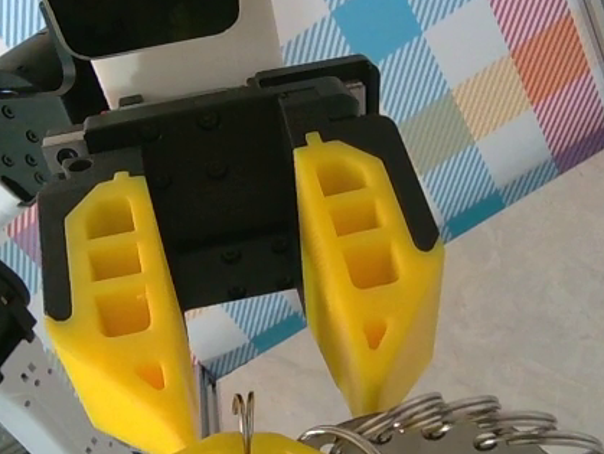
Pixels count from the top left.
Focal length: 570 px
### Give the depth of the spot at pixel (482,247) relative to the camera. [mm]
758 mm

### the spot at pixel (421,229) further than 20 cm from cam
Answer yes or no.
no

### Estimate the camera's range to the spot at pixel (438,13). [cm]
74.3 cm

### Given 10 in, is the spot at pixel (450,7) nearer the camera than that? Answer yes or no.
no

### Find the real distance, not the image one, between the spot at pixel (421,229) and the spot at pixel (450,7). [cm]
69.2 cm

